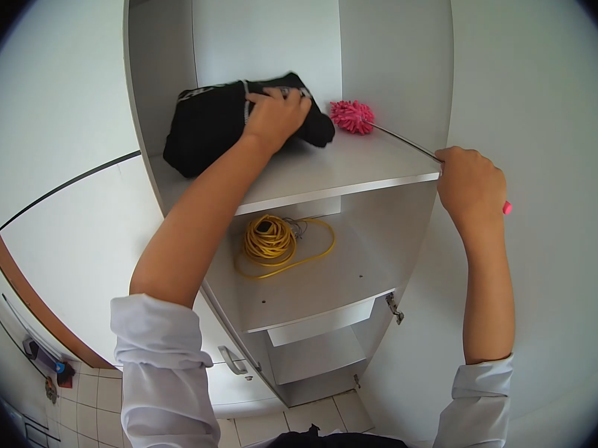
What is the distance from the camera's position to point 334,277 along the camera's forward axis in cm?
56.8

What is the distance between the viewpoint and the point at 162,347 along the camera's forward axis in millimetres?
124

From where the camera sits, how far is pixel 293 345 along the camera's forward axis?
82.9 cm

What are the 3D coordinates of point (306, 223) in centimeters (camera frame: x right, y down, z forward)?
(2.3, -0.3, 72.0)

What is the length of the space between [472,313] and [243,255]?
1.889 feet

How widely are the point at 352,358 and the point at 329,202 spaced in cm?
65.5

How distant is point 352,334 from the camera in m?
0.870

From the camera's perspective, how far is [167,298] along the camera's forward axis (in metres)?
0.149

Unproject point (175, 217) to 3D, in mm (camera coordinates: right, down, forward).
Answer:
(-109, -6, 181)

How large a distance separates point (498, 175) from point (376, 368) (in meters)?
0.776

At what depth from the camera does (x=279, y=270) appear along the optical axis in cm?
60.2

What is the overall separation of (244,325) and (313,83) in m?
0.637

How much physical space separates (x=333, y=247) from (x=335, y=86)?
469mm

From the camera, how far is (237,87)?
35.2 cm

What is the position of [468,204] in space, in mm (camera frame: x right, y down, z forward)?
(148, -18, 159)

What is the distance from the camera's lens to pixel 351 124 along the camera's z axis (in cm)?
47.1

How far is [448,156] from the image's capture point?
19.5 centimetres
